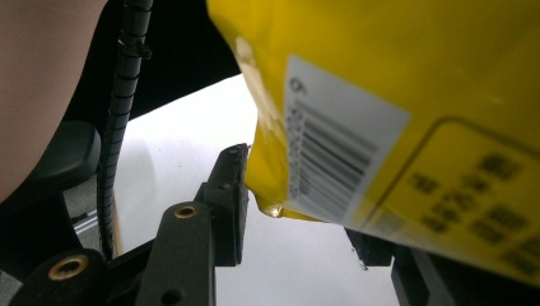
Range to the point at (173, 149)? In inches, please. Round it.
around 12 inches
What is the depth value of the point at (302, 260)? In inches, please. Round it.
around 8 inches
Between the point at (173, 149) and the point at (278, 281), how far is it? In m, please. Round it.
around 0.19 meters
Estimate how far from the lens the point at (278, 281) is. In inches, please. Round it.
around 8 inches
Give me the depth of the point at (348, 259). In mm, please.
around 191 millimeters
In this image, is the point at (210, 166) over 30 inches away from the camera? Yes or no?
no
